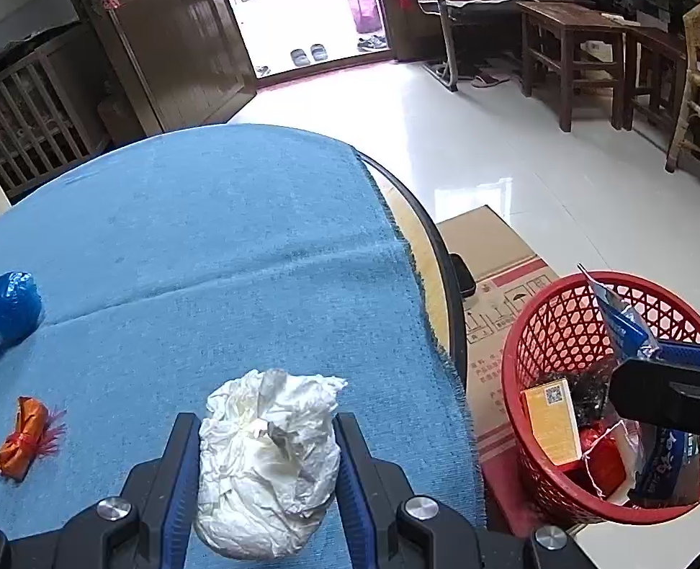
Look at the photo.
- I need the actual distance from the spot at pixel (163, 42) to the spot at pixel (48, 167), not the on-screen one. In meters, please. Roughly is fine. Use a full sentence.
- A string stretched from the spot at pixel (163, 42) to the spot at pixel (48, 167) would measure 0.9 m.
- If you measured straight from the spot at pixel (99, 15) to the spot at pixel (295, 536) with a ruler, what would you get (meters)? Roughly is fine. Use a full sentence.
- In the real scene, the spot at pixel (99, 15) and the spot at pixel (295, 536) are separated by 1.9 m, point to point.
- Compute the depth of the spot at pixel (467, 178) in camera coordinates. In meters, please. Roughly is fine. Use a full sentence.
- In camera coordinates, the spot at pixel (467, 178) has a depth of 1.5 m.
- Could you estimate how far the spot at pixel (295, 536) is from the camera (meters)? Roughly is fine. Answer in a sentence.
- The camera's distance to the spot at pixel (295, 536) comes out to 0.1 m.
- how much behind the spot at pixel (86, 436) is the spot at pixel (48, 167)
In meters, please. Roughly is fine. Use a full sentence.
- The front-to-back separation from the spot at pixel (86, 436) back to the spot at pixel (48, 167) is 1.5 m.
